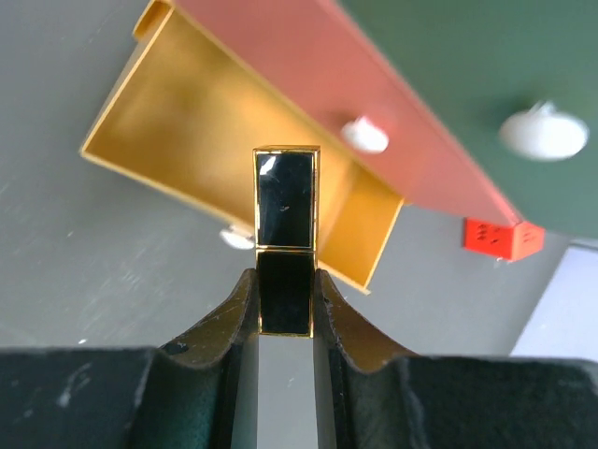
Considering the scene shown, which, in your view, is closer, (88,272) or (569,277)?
(88,272)

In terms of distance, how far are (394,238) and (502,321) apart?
279 mm

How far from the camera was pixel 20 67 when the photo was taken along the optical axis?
7.07 inches

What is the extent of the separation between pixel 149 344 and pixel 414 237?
0.850ft

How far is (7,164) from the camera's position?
0.184 m

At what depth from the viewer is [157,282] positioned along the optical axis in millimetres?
237

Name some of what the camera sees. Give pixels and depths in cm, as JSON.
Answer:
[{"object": "red drawer", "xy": [308, 65], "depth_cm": 14.1}, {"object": "white knob", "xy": [364, 136], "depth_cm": 16.1}, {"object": "gold-black rectangular case", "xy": [285, 210], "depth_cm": 13.0}]

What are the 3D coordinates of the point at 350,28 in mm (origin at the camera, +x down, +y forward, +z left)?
(-60, 109, -16)

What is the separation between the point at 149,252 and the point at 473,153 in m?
0.190

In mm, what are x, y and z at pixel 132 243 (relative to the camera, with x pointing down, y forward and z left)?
(10, 224, 102)

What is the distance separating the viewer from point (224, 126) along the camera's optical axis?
0.242 metres

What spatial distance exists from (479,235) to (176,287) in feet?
1.058

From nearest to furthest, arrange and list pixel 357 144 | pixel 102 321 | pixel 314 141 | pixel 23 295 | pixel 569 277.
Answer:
1. pixel 357 144
2. pixel 23 295
3. pixel 102 321
4. pixel 314 141
5. pixel 569 277

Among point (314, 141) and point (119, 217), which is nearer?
point (119, 217)

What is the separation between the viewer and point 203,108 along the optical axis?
0.232m

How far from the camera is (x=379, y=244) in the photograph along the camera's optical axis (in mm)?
254

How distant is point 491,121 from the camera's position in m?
0.119

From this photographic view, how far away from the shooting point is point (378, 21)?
101mm
